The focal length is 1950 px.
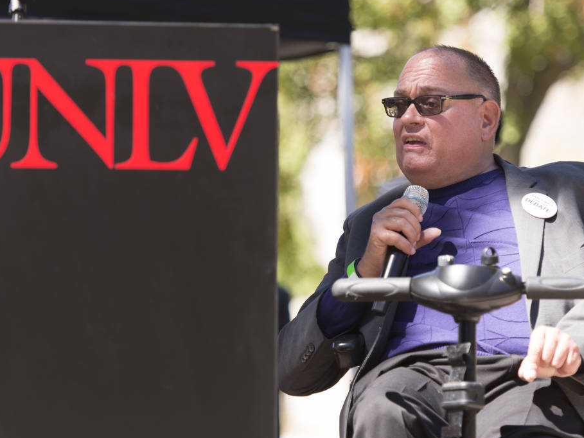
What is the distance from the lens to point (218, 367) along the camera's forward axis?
320 centimetres

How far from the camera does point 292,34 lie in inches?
372

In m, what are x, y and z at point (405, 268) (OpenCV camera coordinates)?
(0.30, 0.13, 5.15)

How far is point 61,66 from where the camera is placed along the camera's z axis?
10.5 ft

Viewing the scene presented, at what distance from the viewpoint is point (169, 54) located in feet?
10.6

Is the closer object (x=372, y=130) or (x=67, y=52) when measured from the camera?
(x=67, y=52)

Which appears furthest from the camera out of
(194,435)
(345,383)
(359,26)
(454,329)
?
(359,26)

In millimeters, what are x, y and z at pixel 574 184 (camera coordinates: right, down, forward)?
(750, -91, 5165)

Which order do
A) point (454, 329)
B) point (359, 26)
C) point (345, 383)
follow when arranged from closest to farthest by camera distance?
point (454, 329) < point (345, 383) < point (359, 26)

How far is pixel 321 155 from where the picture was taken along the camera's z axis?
22407mm

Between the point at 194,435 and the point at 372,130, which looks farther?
the point at 372,130

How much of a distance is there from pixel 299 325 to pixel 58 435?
81.6 inches

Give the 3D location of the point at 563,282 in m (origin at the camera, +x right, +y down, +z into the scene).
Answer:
(0.50, 0.12, 3.63)

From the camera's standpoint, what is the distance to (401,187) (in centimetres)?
572

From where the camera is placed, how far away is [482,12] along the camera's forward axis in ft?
59.1

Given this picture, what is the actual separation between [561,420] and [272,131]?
158cm

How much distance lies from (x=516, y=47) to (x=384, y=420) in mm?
13675

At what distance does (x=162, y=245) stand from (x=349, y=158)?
687cm

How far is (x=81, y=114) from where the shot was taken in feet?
10.5

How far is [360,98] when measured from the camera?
18.8 m

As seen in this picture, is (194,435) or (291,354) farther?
(291,354)

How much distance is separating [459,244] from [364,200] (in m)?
17.7

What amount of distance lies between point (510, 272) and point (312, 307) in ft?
5.14
